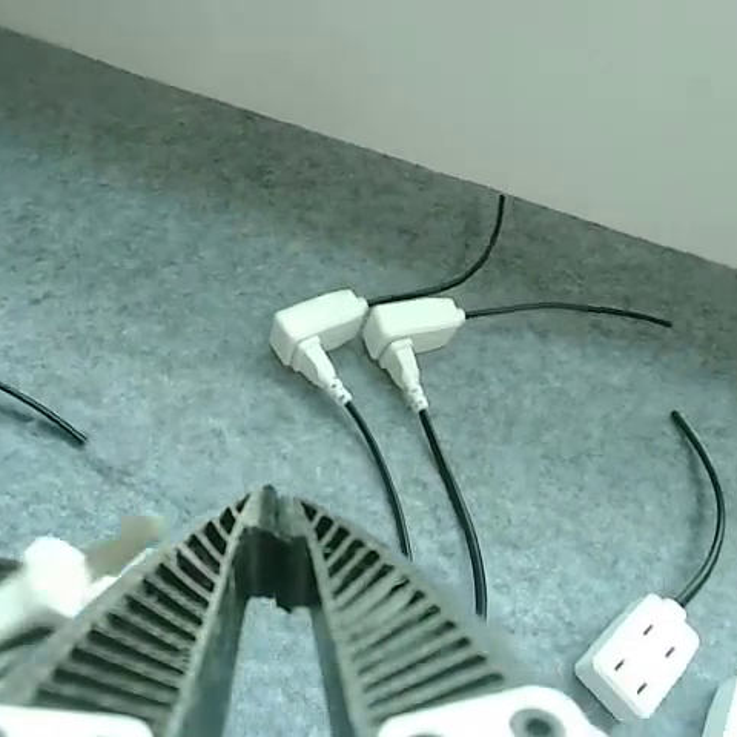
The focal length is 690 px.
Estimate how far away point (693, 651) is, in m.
0.292
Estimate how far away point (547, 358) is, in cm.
38.7
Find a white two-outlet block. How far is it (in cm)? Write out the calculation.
Position in the image: (636, 660)
Edges: (602, 700), (684, 613)
Span in pixels = √((684 - 602)² + (700 - 613)²) = 120 px
Physical span ≈ 5.3 cm
Distance from the camera = focal length · physical span / span in pixels = 690 · 5.3 / 120 = 30.5 cm
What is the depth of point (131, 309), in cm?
37.8
